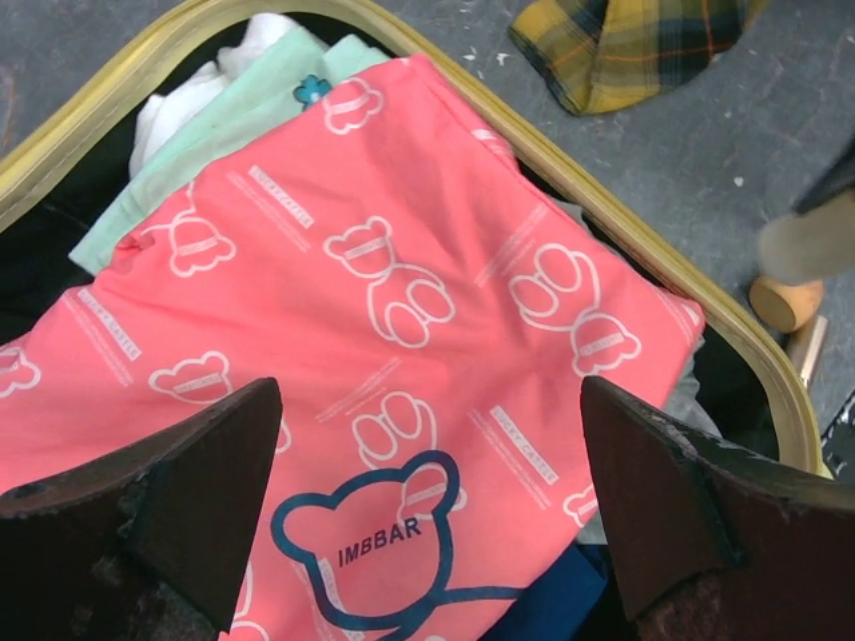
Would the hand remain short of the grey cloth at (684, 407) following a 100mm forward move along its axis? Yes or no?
no
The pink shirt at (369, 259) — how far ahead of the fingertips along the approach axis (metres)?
0.098m
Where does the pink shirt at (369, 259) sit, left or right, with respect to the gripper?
left
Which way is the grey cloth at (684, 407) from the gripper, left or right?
right
